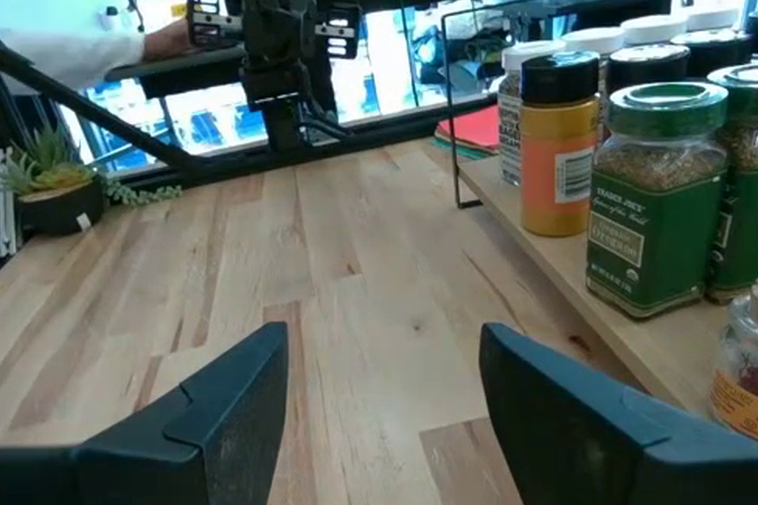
In the actual world, the green lid at 670,109 is how far from the small spice jar at 660,167?
2.6 centimeters
how long is the thing, the small spice jar at 660,167
Options: 11.1 centimeters | 6.4 centimeters
11.1 centimeters
Which is the closer of the two, the small spice jar at 660,167 or the orange jar at 559,76?
Options: the small spice jar | the orange jar
the small spice jar
